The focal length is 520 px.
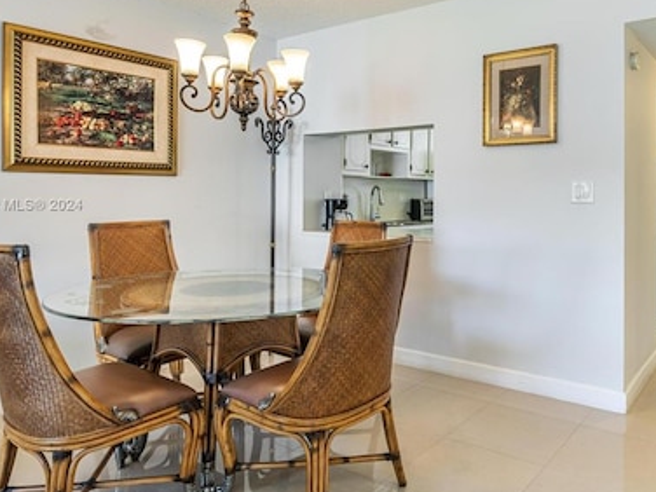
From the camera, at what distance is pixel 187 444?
2030 millimetres

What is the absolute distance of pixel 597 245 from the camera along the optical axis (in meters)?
2.67

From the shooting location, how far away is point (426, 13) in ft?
10.8

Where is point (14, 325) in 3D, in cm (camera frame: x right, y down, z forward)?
(-90, 22, 175)

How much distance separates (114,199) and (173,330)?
55.3 inches

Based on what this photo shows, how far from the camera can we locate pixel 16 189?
3158mm

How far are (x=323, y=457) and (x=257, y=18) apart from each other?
311 centimetres

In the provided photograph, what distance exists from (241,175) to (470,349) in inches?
84.2

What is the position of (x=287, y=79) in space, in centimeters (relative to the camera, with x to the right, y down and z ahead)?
(-19, -81, 255)

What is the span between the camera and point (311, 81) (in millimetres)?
4028

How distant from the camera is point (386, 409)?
2066 millimetres

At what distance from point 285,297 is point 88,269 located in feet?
5.93

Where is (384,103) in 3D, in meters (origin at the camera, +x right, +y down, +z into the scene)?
(0.41, -1.00, 3.60)

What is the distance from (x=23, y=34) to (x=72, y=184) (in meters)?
0.84

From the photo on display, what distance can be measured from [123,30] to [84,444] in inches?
102

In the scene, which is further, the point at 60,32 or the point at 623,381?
the point at 60,32

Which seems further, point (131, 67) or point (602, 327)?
point (131, 67)

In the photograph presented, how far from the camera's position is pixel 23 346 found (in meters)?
1.75

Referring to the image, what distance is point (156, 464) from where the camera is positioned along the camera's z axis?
248 cm

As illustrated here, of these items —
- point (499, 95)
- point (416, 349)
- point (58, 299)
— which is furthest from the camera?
point (416, 349)

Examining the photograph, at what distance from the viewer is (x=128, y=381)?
2.06 m

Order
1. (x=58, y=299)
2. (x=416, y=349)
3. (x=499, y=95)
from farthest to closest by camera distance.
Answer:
(x=416, y=349), (x=499, y=95), (x=58, y=299)
